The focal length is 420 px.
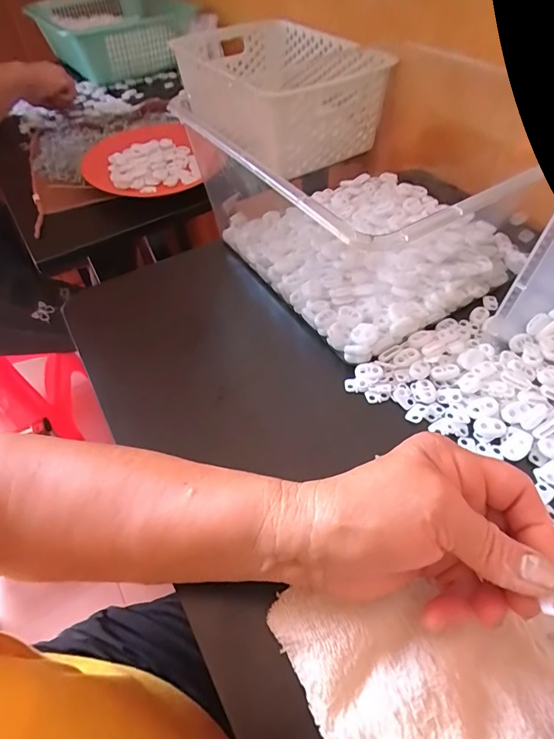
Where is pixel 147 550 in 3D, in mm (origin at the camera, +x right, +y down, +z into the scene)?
(-69, 96, 224)

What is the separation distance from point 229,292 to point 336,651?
34.2 cm

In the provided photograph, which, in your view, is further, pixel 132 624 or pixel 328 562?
pixel 132 624

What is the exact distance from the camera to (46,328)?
769 millimetres

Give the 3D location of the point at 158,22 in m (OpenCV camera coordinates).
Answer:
(-0.254, -0.742, 0.896)

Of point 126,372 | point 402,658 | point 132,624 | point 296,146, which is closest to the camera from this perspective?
point 402,658

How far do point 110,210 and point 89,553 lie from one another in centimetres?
46.8

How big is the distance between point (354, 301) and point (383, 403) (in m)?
0.104

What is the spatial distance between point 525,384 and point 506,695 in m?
0.205

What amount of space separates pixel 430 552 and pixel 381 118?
22.84 inches

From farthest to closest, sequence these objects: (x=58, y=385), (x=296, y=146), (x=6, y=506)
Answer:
1. (x=58, y=385)
2. (x=296, y=146)
3. (x=6, y=506)

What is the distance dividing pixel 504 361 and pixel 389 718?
0.257 meters

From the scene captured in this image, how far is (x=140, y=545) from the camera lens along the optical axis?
22.4cm

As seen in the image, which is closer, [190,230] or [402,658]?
[402,658]

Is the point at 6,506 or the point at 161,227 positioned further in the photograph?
the point at 161,227

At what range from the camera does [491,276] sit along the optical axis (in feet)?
1.373

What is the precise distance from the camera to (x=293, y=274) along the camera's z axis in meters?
0.411

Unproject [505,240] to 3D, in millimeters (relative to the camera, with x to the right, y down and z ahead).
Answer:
(245, -138, 449)

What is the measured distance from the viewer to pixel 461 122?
0.592 metres

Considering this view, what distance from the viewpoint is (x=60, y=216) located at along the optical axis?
559 millimetres

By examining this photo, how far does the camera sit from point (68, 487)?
0.792 ft

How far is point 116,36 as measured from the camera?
2.822 ft

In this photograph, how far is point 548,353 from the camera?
0.339m
